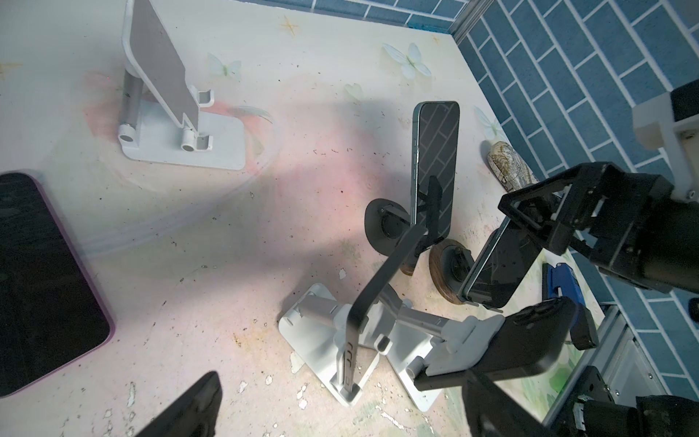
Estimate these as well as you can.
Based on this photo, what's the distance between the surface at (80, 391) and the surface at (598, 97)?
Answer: About 0.844 metres.
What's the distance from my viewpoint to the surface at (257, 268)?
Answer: Depth: 0.262 metres.
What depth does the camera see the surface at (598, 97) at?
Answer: 0.480 metres, roughly.
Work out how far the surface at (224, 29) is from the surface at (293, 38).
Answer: 0.103 metres
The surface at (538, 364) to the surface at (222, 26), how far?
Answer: approx 0.480 metres
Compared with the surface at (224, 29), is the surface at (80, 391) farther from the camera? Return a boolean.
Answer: false
